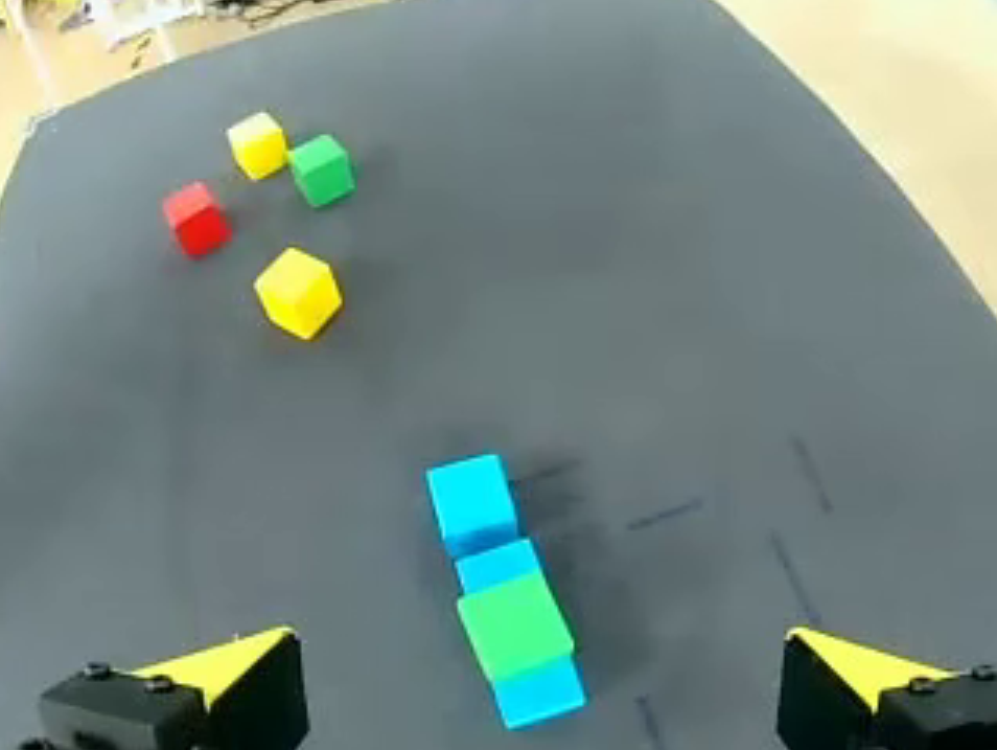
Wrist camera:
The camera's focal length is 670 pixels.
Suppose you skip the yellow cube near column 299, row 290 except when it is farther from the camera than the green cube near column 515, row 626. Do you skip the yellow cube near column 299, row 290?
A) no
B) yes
A
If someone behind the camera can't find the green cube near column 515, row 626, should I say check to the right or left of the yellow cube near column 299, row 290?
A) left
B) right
B
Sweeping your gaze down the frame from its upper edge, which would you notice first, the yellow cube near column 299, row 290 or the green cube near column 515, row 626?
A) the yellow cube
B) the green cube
A
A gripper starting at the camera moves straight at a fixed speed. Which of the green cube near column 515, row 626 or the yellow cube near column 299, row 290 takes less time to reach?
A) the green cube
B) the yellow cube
A
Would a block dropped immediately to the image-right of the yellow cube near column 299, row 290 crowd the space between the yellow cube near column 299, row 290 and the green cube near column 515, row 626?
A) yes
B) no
A
